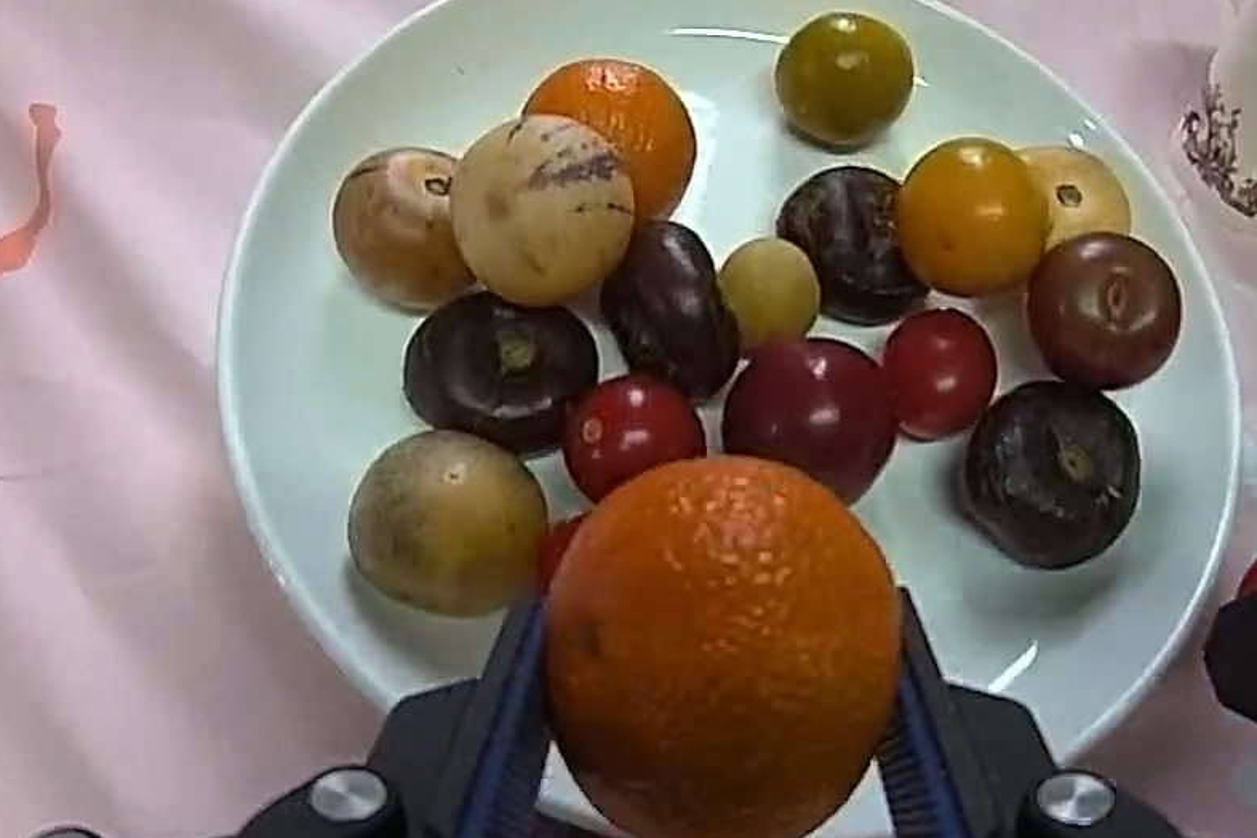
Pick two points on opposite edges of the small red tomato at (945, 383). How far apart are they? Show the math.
True span ≈ 3.0 cm
Opposite edges: (925, 310), (959, 434)
Apparent span = √((959 − 925)² + (434 − 310)²) = 129 px
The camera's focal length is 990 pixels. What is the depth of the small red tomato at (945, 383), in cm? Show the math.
Distance from the camera = focal length × true span / apparent span = 990 × 3.0 / 129 = 23.0 cm
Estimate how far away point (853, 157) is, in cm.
28.9
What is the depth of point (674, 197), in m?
0.24
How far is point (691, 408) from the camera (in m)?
0.21
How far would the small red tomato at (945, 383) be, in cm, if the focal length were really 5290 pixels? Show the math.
Distance from the camera = focal length × true span / apparent span = 5290 × 3.0 / 129 = 123.0 cm
